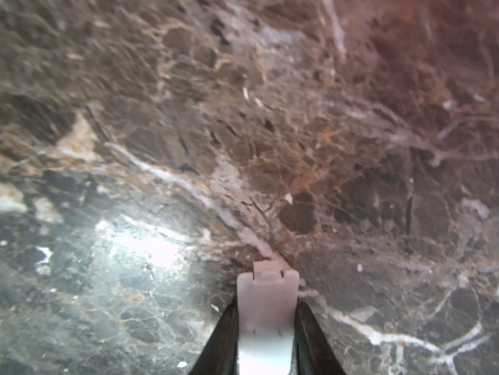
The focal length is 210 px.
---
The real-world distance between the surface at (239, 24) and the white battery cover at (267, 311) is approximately 0.105 m.
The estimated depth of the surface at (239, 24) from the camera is 0.072 m.
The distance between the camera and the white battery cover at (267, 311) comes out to 0.091 m.
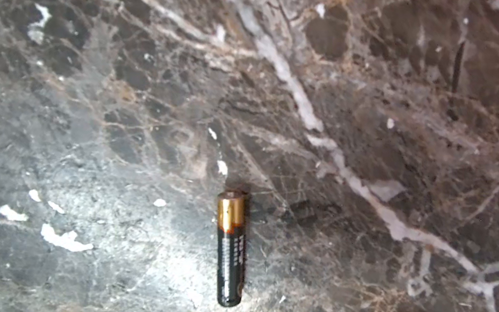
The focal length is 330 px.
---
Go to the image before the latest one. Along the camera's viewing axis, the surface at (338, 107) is 0.078 m out.
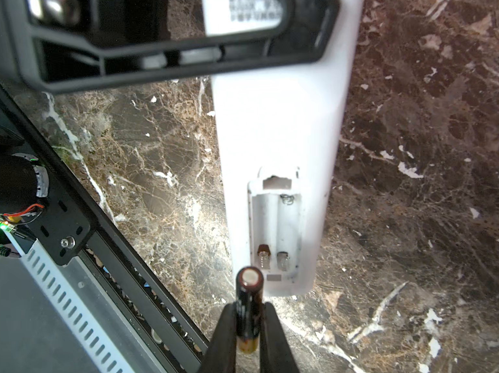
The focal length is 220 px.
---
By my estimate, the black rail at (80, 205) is 0.250 m from the camera.
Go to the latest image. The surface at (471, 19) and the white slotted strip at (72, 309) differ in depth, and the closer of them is the surface at (471, 19).
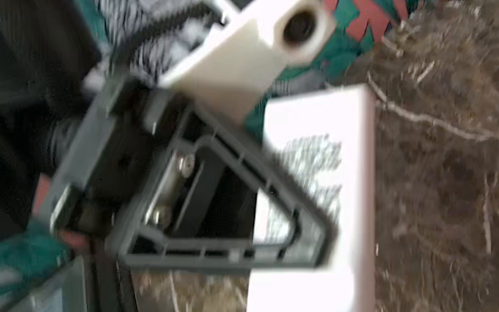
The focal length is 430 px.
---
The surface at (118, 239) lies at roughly 0.186 m from the camera.
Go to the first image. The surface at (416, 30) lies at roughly 0.072 m from the camera.
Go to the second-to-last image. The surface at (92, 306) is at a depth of 0.252 m.
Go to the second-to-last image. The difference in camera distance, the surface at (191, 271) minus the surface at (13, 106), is -0.048 m.
